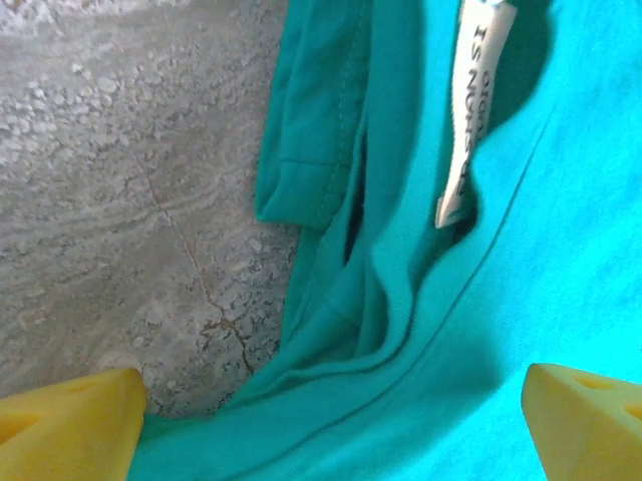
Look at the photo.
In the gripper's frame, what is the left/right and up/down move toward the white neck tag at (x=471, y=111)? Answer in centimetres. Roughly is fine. 2 cm right and 6 cm up.
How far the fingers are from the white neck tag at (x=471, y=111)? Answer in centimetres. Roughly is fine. 7 cm.
